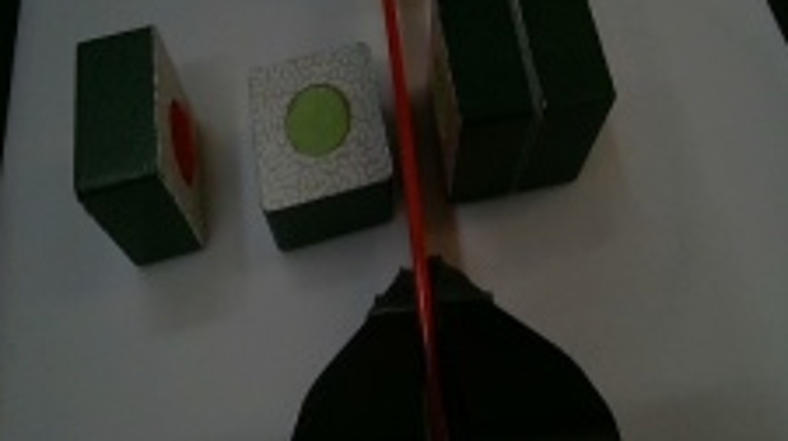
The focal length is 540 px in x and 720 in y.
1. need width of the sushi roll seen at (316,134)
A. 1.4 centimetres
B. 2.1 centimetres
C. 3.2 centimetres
C.
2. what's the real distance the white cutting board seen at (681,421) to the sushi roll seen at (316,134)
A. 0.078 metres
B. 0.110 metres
B.
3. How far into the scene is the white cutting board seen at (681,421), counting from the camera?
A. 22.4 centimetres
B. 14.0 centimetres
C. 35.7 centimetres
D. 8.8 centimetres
B.
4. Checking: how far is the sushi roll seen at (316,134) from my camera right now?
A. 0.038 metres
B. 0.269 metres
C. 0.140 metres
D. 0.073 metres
C.
